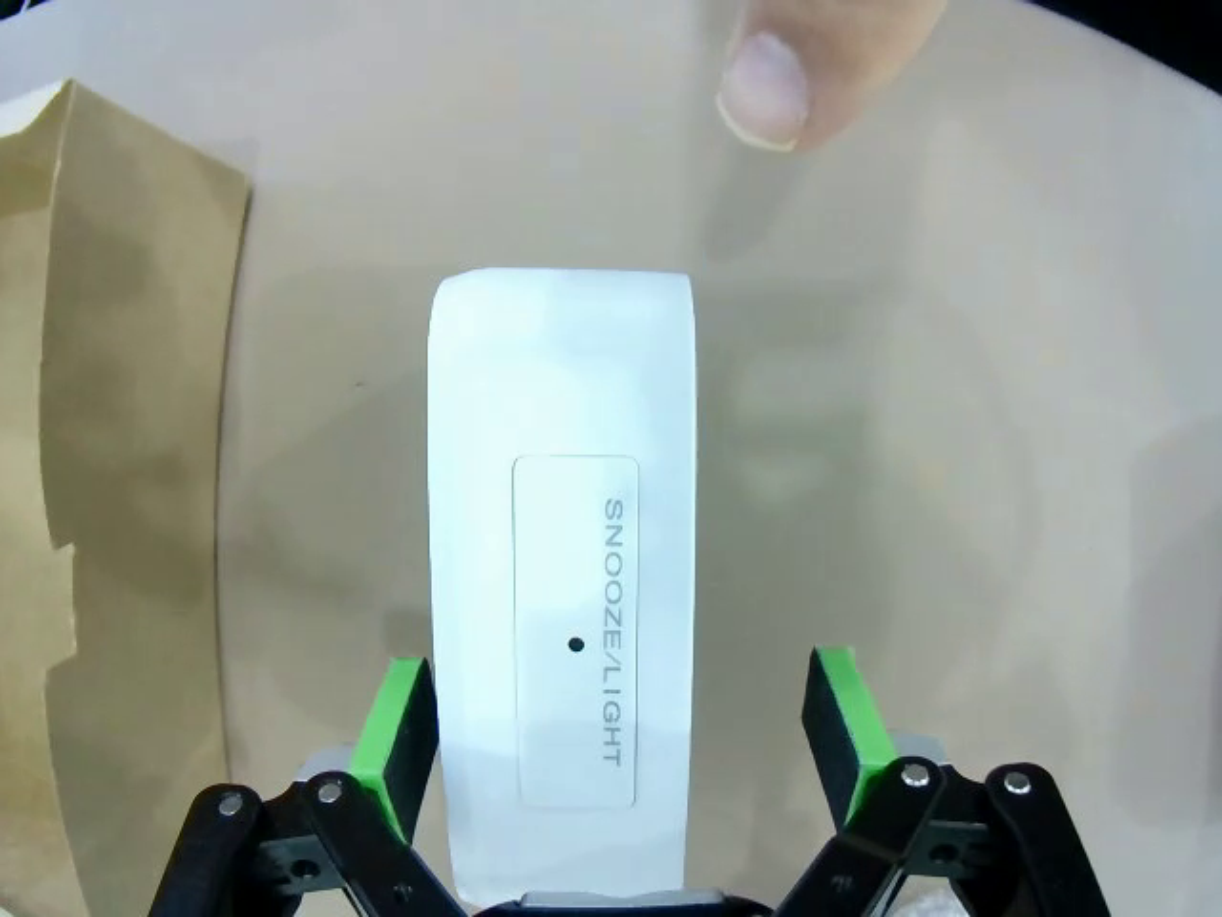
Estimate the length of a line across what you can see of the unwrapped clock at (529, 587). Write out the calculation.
True span ≈ 4.5 cm
Opposite edges: (432, 587), (694, 587)
Span in pixels = 694 − 432 = 262 px
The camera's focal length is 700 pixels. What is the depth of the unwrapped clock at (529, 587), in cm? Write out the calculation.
Distance = focal length × true span ÷ span in pixels = 700 × 4.5 ÷ 262 = 12.0 cm
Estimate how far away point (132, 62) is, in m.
0.19
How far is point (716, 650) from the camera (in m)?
0.19
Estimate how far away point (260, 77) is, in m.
0.19
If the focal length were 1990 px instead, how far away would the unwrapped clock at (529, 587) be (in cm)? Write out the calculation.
Distance = focal length × true span ÷ span in pixels = 1990 × 4.5 ÷ 262 = 34.2 cm
